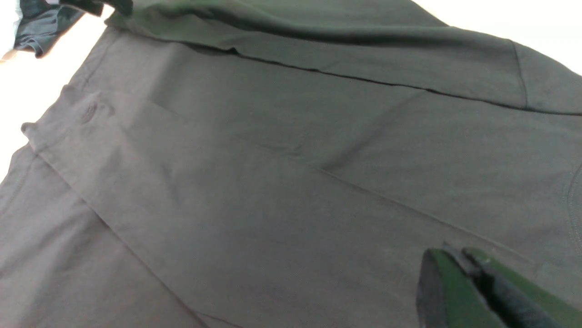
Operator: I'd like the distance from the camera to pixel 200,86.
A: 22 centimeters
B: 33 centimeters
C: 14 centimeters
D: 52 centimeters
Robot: D
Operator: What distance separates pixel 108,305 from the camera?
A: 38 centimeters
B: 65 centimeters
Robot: A
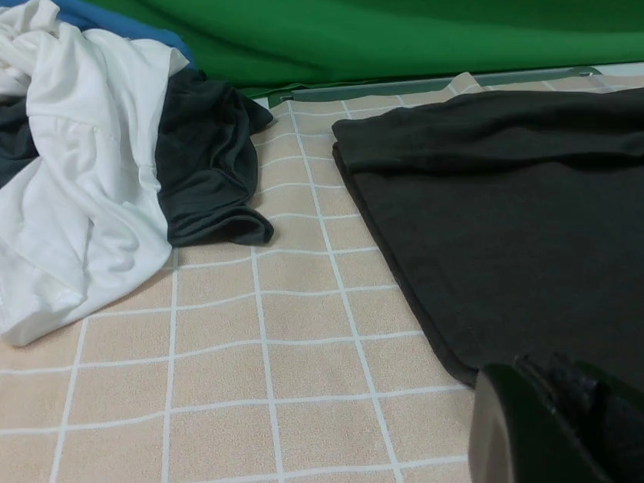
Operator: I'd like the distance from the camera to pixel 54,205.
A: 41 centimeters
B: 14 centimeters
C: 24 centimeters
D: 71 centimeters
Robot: A
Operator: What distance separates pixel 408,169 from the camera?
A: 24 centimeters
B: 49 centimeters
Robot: B
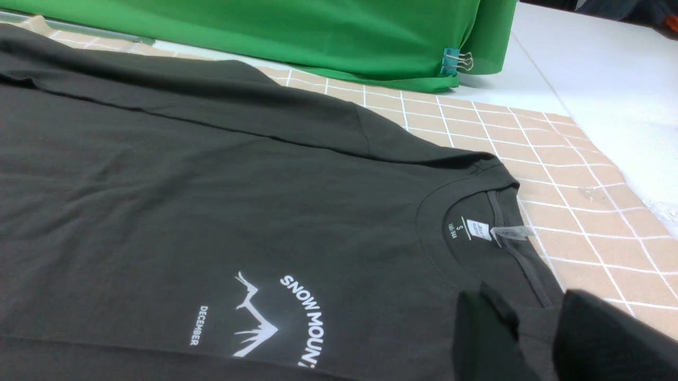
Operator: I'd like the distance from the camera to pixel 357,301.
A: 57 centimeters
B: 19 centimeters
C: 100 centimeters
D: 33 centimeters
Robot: D
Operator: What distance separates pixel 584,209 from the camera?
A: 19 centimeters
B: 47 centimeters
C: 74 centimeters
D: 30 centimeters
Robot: B
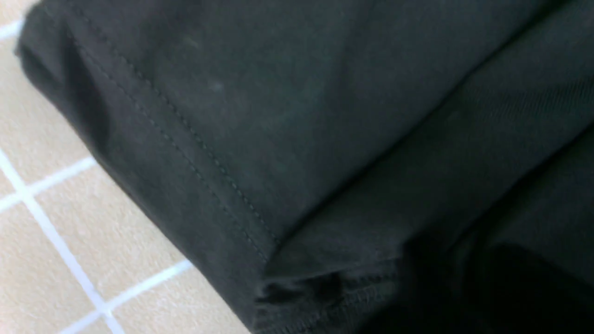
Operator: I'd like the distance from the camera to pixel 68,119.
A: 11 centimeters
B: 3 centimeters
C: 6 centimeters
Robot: A
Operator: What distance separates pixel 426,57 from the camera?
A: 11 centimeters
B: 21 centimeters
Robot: A
